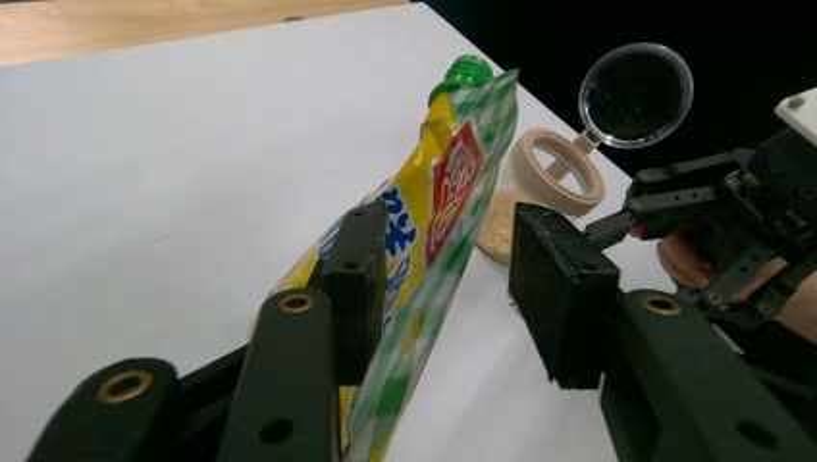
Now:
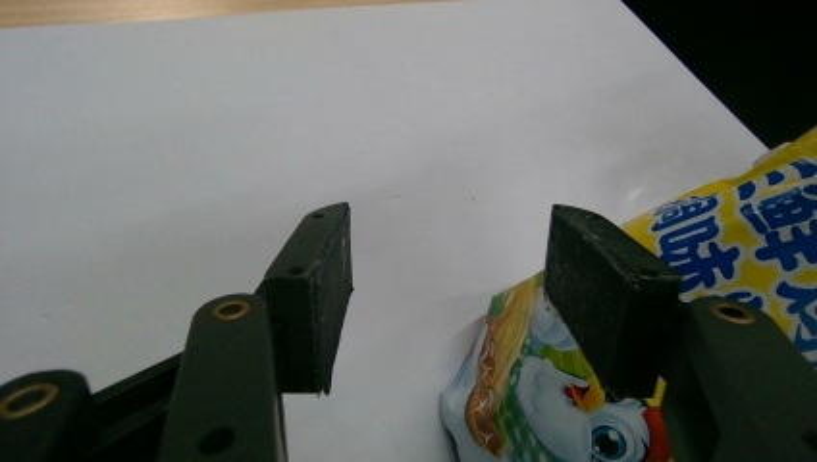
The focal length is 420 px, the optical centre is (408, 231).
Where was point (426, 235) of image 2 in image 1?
[201, 269]
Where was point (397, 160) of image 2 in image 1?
[169, 200]
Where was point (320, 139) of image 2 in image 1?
[73, 194]
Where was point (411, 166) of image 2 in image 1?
[185, 203]
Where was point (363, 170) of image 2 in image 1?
[126, 217]
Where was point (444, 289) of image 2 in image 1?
[220, 318]
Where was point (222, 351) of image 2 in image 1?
on the gripper
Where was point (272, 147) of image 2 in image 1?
[8, 212]
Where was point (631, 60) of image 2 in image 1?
[436, 63]
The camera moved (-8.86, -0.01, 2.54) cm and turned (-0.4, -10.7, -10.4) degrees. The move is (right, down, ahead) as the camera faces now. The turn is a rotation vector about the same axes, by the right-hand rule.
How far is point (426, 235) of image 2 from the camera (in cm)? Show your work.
In image 1: (201, 269)
Lens distortion: small
With the camera's turn undone = (201, 269) rotated by (0.4, 10.7, 10.4) degrees = (288, 235)
Shift in x = 288 - 426 = -138 px
Pixels from centre = 288 - 408 = -120 px
Depth = (focal length * move right - pixels from centre * move ahead) / shift = (420 * (-8.86) - (-120) * 2.54) / (-138) = (-3721.2 - (-304.8)) / (-138) = -3416.4 / (-138) = 24.8 cm
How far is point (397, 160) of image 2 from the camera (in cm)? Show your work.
In image 1: (169, 200)
Lens distortion: small
With the camera's turn undone = (169, 200) rotated by (0.4, 10.7, 10.4) degrees = (272, 167)
Shift in x = 272 - 397 = -125 px
Pixels from centre = 272 - 408 = -136 px
Depth = (focal length * move right - pixels from centre * move ahead) / shift = (420 * (-8.86) - (-136) * 2.54) / (-125) = (-3721.2 - (-345.44)) / (-125) = -3375.76 / (-125) = 27.0 cm
